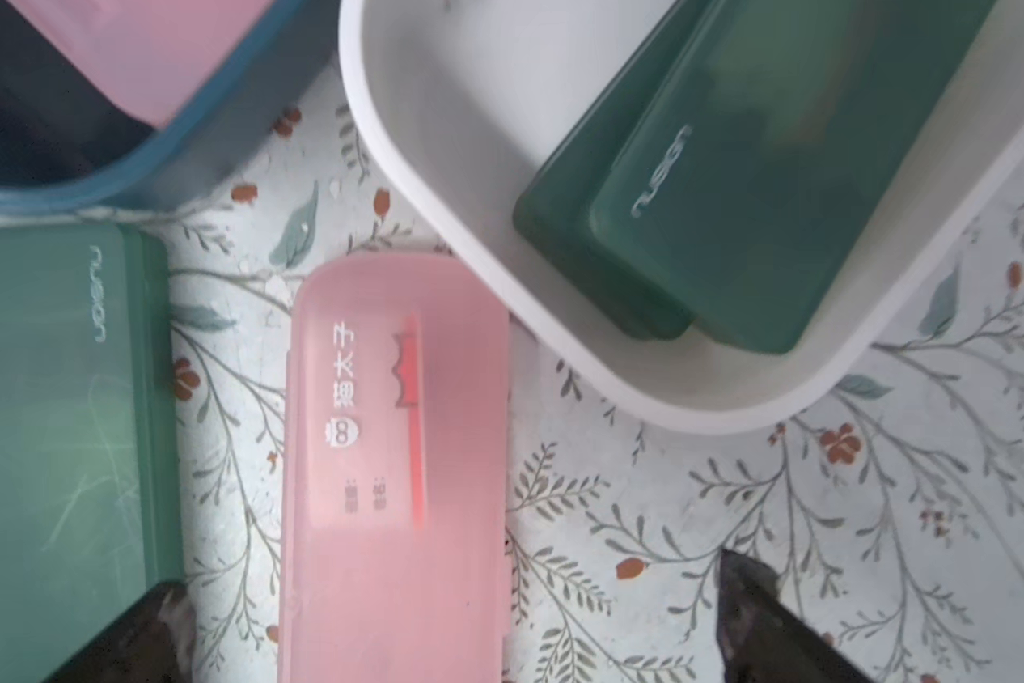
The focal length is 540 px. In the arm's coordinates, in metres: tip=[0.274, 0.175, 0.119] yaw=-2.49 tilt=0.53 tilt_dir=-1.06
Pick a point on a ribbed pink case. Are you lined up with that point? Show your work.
Ribbed pink case: at (395, 596)
Where the gripper would land: (438, 482)
Gap right in the image ≈ -0.014 m
Gap up in the image ≈ -0.036 m
Image right, in the arm's axes = (cos(yaw), sin(yaw)) = (cos(-2.49), sin(-2.49)) = (-0.795, -0.606)
Image up, in the arm's axes = (-sin(yaw), cos(yaw)) = (0.606, -0.795)
Move = gap right * image right + gap up * image up = -0.014 * (-0.795, -0.606) + (-0.036) * (0.606, -0.795) = (-0.011, 0.037) m
New position = tip + move = (0.274, 0.175) + (-0.011, 0.037) = (0.263, 0.212) m
Length of the move = sqrt((-0.011)^2 + 0.037^2) = 0.039 m
Lined up (within 0.02 m)? 0.039 >= 0.02, so no
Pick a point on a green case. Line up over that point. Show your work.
Green case: at (34, 310)
Where the gripper would land: (438, 482)
Gap right in the image ≈ -0.126 m
Gap up in the image ≈ 0.053 m
Image right, in the arm's axes = (cos(yaw), sin(yaw)) = (cos(-2.49), sin(-2.49)) = (-0.795, -0.606)
Image up, in the arm's axes = (-sin(yaw), cos(yaw)) = (0.606, -0.795)
Move = gap right * image right + gap up * image up = -0.126 * (-0.795, -0.606) + 0.053 * (0.606, -0.795) = (0.132, 0.034) m
New position = tip + move = (0.274, 0.175) + (0.132, 0.034) = (0.406, 0.209) m
Length of the move = sqrt(0.132^2 + 0.034^2) = 0.136 m
Already lined up (within 0.02 m)? 0.136 >= 0.02, so no
